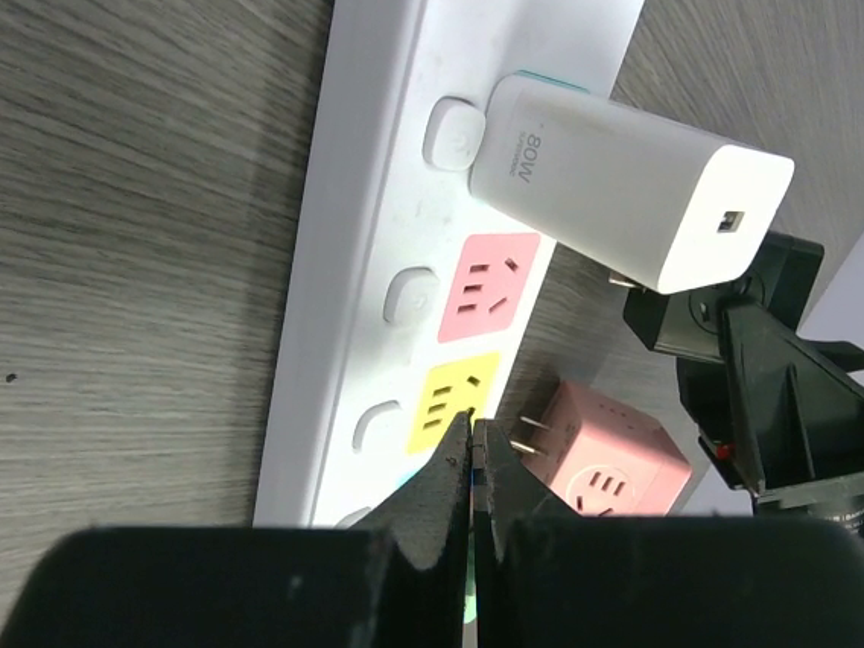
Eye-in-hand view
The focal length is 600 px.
Input: Suppose the planner mirrors the frame horizontally. Which side, right or left, holds the white adapter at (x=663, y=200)?
Output: left
Input: Suppose a straight sweep across the picture passes the socket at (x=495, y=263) and then the white adapter. Does it end on the right or left side?
Output: right
Input: If a function returns true when its first argument is nearer the camera, does `check(the socket, the white adapter)` return true?
Output: no
